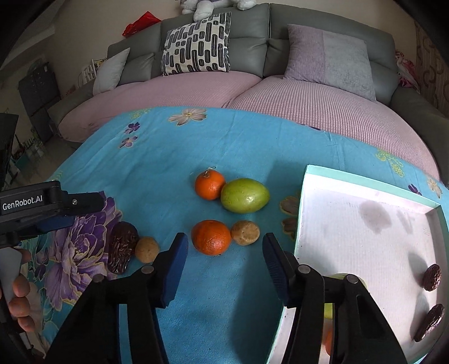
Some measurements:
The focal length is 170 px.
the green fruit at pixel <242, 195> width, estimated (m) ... 0.04
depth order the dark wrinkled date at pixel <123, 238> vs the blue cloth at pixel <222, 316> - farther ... dark wrinkled date
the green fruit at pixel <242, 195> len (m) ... 0.05
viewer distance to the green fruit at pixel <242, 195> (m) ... 0.16
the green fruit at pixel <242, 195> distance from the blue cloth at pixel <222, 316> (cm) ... 11
